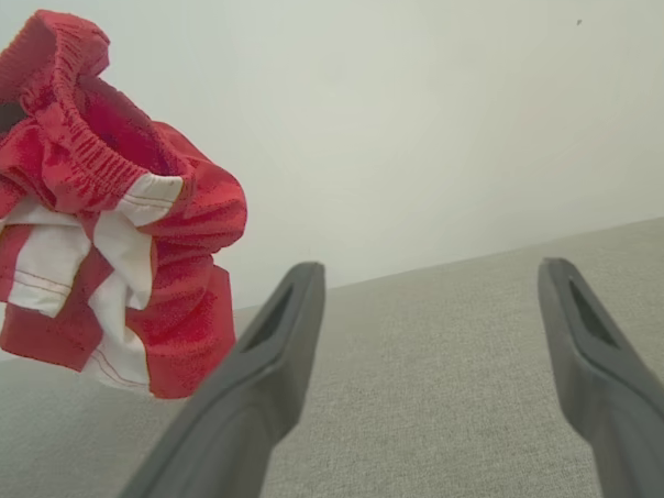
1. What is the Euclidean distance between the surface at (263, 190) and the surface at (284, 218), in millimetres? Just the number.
42
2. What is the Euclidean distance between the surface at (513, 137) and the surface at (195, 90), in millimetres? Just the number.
382
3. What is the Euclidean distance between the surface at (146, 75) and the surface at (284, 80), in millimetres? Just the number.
158
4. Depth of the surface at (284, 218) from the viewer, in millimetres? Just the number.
717
